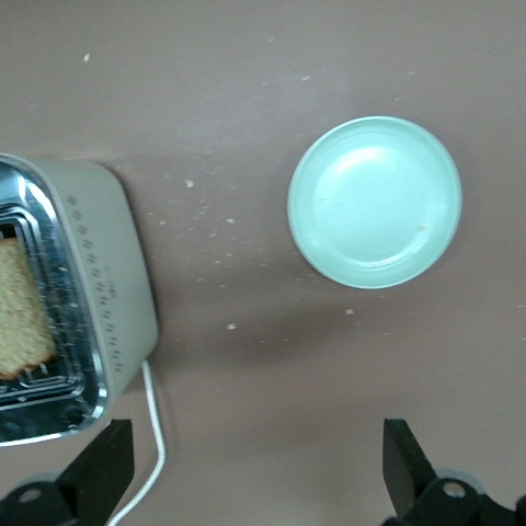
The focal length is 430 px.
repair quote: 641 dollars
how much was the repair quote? the repair quote was 641 dollars.
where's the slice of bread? in the toaster
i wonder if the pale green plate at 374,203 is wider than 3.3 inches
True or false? true
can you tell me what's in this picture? a white toaster with a slice of bread in it and a pale mint-green plate sit on a crumb-strewn greyish-brown surface, with two black gripper fingers at the bottom.
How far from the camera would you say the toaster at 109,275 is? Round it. 16 inches
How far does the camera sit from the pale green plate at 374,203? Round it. 20 inches
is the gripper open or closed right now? the gripper is open, with its two fingers wide apart.
